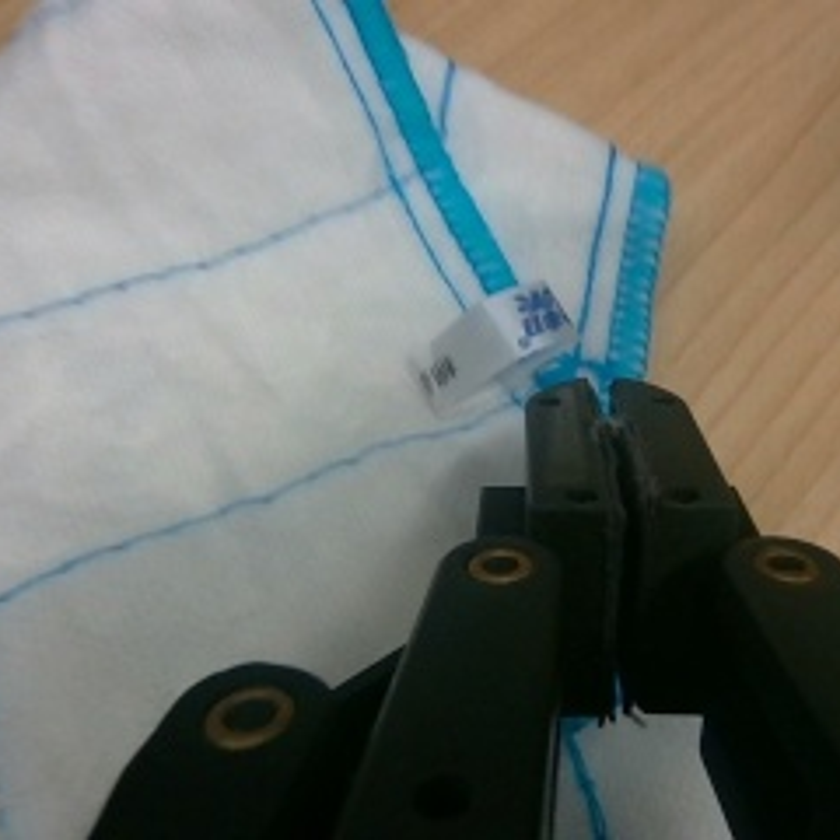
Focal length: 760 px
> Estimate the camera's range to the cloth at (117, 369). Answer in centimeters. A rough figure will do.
Approx. 12 centimeters.
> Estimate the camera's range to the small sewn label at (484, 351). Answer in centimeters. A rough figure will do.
Approx. 12 centimeters.
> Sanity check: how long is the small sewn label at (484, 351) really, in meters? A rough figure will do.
Approx. 0.03 meters.
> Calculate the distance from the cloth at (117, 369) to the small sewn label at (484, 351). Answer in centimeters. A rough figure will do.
Approx. 6 centimeters.
